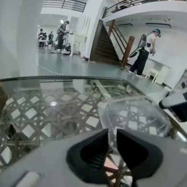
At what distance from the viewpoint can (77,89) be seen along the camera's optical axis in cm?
22.5

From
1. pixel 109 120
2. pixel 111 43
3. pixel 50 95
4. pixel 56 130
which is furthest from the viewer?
pixel 111 43

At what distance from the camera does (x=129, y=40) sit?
6.965ft

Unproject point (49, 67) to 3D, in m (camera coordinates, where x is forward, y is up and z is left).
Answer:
(1.237, 0.458, 0.812)

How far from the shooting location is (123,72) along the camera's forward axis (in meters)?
1.92

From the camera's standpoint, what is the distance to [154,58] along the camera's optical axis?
2229 mm

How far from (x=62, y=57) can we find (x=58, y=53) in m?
0.63

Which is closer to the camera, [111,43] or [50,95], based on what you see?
[50,95]

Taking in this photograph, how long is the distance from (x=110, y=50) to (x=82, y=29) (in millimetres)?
1508

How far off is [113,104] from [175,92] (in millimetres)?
3103

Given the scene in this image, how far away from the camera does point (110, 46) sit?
9.461ft

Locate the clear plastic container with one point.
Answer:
(133,116)

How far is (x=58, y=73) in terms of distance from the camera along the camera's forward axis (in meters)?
1.10

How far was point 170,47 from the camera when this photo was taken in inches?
59.29

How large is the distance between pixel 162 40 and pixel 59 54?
4.05 meters

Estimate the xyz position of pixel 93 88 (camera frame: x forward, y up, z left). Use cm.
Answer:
(24.2, 1.6, 0.0)

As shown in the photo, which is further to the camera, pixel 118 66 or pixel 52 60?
pixel 118 66

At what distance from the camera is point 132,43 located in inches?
83.06
